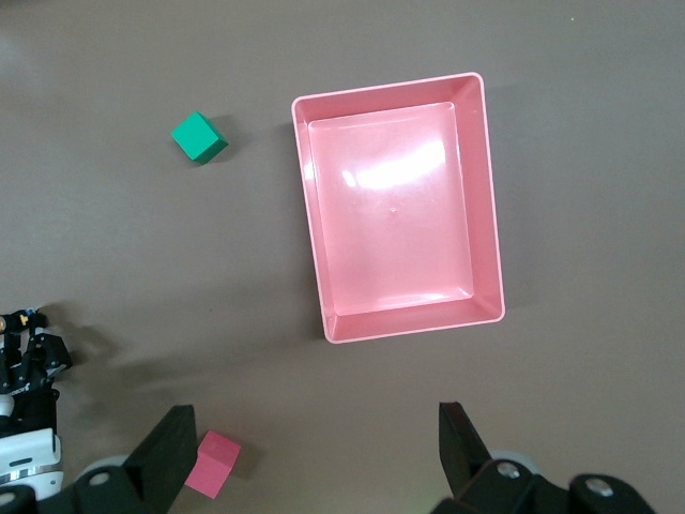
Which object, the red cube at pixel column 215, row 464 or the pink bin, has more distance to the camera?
red cube

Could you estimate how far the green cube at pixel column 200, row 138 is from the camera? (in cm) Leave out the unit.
57.0

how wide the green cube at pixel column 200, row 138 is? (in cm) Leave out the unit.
5.5

